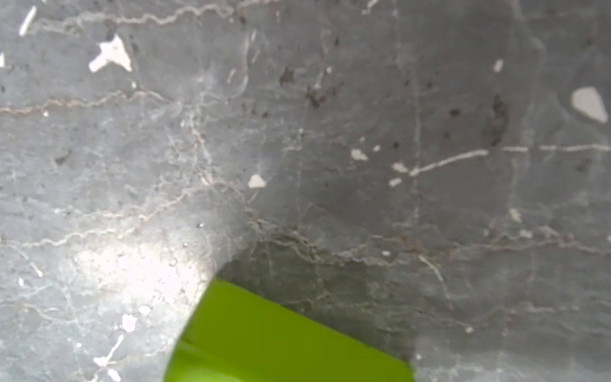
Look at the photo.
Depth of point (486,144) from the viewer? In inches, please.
3.8 inches

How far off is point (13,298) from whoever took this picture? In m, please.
0.124 metres

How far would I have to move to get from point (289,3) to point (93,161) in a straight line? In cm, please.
6.4 centimetres

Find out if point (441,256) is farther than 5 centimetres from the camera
Yes

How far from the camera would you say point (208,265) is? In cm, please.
11.4 centimetres

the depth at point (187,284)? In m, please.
0.116 metres

